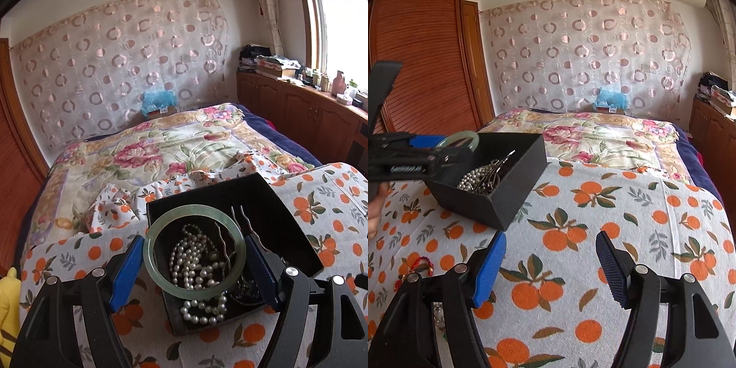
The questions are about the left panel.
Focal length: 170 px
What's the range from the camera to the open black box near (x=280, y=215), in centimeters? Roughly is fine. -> approximately 15cm
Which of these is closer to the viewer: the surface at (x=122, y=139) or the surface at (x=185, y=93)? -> the surface at (x=122, y=139)
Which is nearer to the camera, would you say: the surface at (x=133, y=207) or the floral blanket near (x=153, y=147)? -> the surface at (x=133, y=207)
